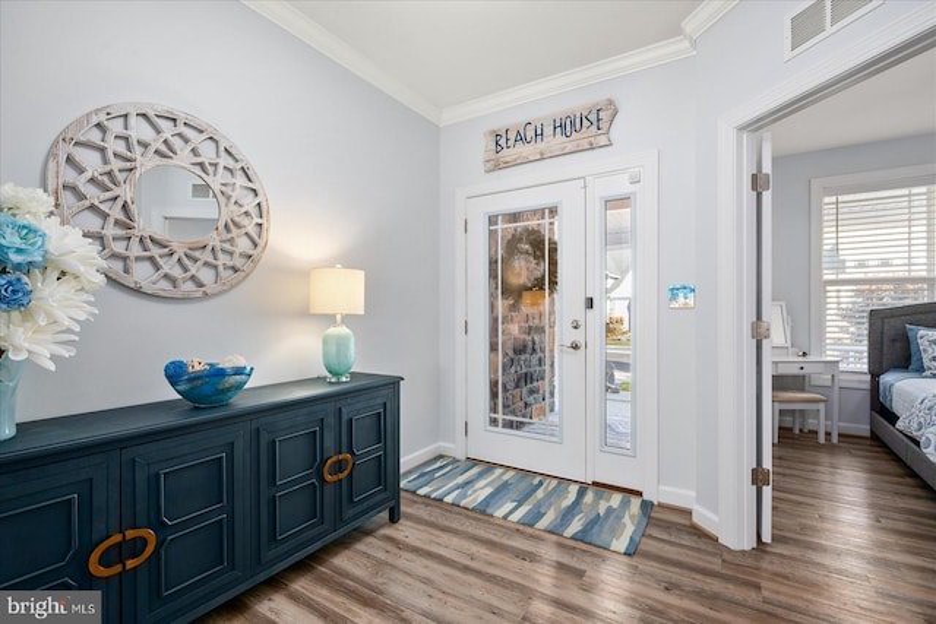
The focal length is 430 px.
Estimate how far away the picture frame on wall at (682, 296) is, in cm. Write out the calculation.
Edges: (667, 296), (695, 296)
Physical size ~ 16.9 cm
Size in the image = 695 - 667 = 28 px
Depth = focal length * physical size / size in the image = 430 * 16.9 / 28 = 259.5 cm
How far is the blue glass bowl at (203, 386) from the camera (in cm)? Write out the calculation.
Edges: (164, 371), (250, 378)
Physical size ~ 34.0 cm
Size in the image = sqrt((250 - 164)**2 + (378 - 371)**2) = 86 px
Depth = focal length * physical size / size in the image = 430 * 34.0 / 86 = 170.0 cm
